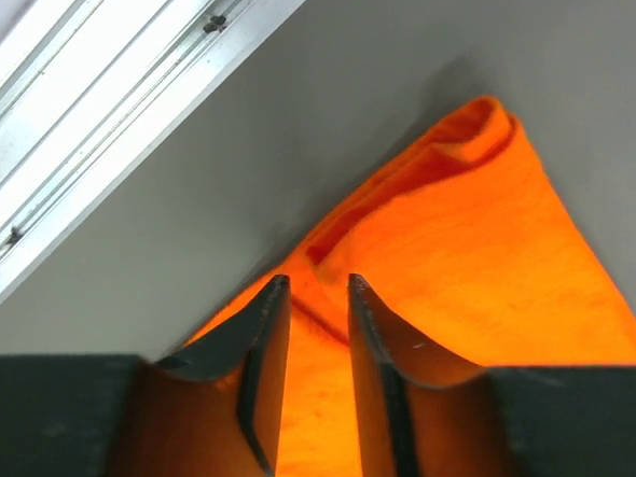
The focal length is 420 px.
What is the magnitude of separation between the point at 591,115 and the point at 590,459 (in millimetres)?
156

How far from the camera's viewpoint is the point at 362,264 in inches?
6.26

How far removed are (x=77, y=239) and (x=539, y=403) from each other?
0.164 m

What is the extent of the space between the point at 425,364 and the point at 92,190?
144 mm

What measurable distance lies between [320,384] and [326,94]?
0.404 feet

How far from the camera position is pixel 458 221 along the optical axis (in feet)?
0.485

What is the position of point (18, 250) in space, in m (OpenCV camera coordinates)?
(-0.119, 0.005, 0.164)

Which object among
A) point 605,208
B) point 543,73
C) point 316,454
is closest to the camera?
point 543,73

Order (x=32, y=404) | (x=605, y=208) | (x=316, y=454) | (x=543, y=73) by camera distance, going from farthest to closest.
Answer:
(x=316, y=454)
(x=605, y=208)
(x=543, y=73)
(x=32, y=404)

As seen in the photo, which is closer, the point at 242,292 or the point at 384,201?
the point at 384,201

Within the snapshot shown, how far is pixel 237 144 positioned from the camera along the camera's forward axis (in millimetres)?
145

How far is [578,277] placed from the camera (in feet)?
0.550

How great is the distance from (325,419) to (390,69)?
0.511 feet

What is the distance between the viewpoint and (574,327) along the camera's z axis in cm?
18.3

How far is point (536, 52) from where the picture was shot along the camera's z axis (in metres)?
0.139

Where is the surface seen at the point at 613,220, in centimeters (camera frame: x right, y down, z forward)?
(11.9, -0.7, 16.9)

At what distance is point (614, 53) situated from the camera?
0.141 m

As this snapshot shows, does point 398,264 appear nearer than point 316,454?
Yes

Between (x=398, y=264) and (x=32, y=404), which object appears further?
(x=398, y=264)

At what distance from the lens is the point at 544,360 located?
193 mm

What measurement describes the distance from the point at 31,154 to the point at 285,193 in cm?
10.3

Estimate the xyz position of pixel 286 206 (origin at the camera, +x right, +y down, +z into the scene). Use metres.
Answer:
(-0.012, -0.012, 0.156)

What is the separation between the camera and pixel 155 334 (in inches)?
6.94
